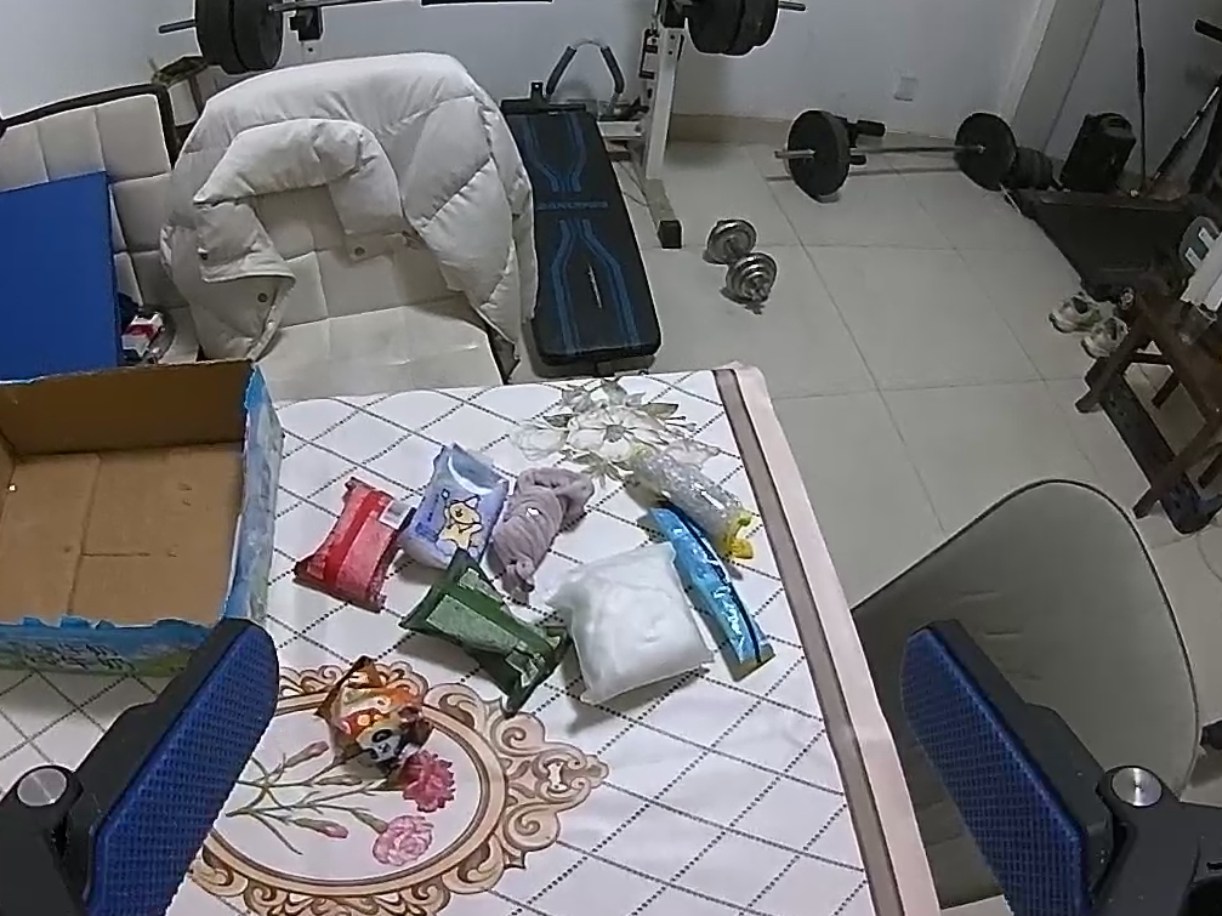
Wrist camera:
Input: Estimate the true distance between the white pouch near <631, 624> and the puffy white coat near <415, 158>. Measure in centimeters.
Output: Around 78.9 cm.
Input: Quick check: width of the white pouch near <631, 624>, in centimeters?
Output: I'd put it at 9.4 cm.
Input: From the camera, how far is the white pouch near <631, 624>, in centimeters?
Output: Roughly 53.5 cm from the viewpoint.
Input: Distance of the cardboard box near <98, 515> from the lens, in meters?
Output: The camera is 0.600 m from the cardboard box near <98, 515>.
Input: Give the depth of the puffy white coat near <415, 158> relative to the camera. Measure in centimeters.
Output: Estimated at 104.6 cm.
